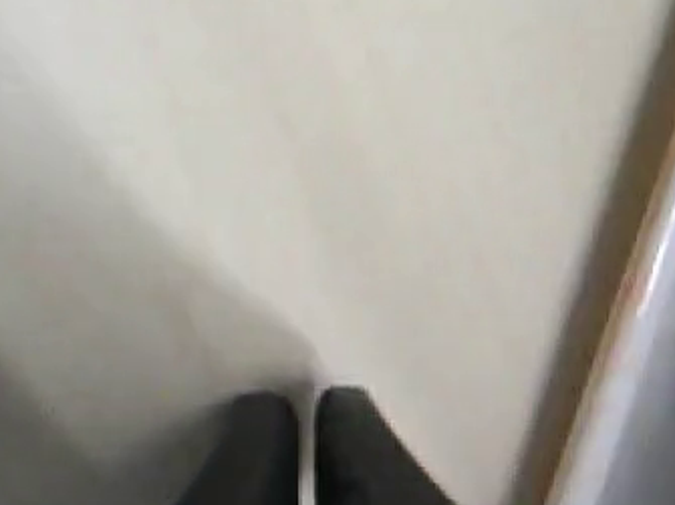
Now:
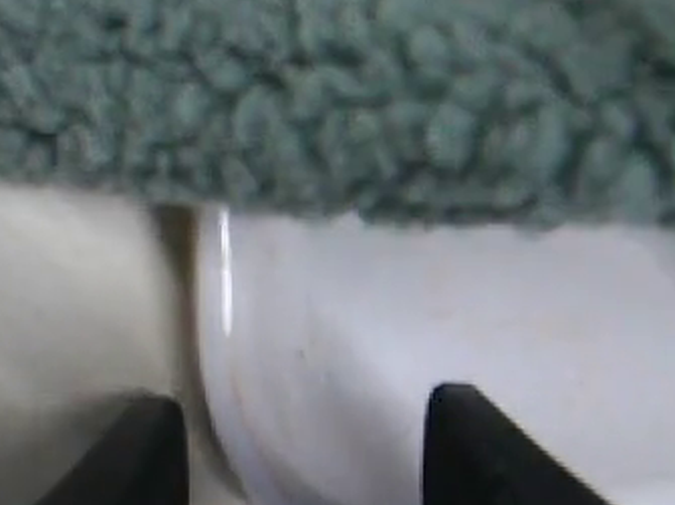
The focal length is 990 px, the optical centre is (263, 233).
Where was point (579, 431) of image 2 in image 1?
out of view
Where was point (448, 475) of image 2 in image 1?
on the gripper
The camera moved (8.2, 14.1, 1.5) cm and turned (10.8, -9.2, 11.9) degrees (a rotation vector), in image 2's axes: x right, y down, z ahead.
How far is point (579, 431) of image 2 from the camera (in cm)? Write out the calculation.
In image 1: out of view, so can't triangulate
Depth by eye ≈ 15.5 cm
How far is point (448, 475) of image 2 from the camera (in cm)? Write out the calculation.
In image 1: it moves with the camera, so can't triangulate
Depth by eye ≈ 10.4 cm
